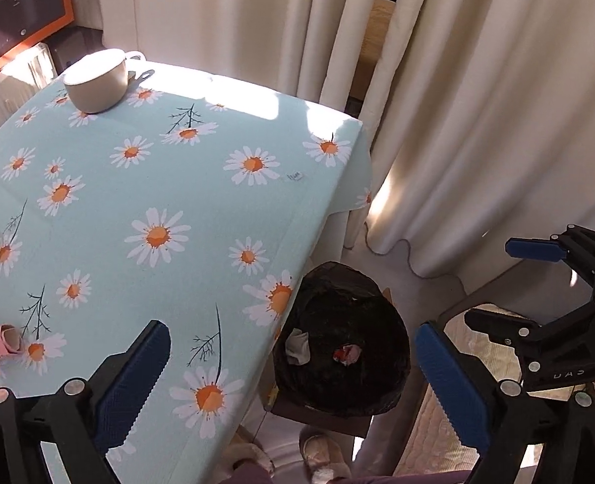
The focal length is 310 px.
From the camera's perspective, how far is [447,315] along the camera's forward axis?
897mm

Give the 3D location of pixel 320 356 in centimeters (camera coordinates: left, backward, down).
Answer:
(-5.0, -61.5, 24.2)

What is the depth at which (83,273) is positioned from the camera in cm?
24.1

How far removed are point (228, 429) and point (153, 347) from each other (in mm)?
152

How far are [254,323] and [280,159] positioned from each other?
191 millimetres

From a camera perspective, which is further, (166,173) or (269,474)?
(269,474)

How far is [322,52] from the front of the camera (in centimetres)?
62.1

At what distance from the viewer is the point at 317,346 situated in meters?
0.625

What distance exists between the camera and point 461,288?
112.2 centimetres

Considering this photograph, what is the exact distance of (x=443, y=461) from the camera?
0.512m

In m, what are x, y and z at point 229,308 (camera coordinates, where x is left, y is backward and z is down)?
(0.058, -0.250, 0.056)

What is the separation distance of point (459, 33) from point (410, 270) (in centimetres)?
87.3

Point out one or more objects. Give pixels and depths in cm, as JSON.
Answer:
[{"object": "bench", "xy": [193, 193], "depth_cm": 30.4}]

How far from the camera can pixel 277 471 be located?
725mm

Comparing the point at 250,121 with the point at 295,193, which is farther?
the point at 250,121

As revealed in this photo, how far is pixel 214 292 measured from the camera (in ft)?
0.838

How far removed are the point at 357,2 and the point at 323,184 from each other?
46.6 cm

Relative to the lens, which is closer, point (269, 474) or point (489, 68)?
point (489, 68)
